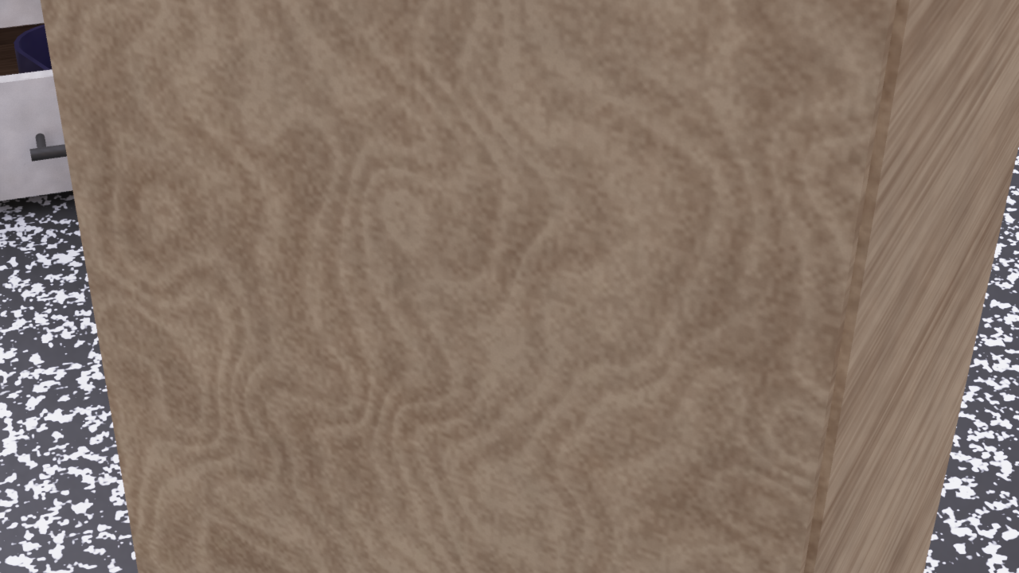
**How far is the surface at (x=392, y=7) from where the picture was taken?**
51.7cm.

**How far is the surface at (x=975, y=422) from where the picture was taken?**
122.2cm.

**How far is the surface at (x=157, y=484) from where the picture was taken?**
72.0cm.

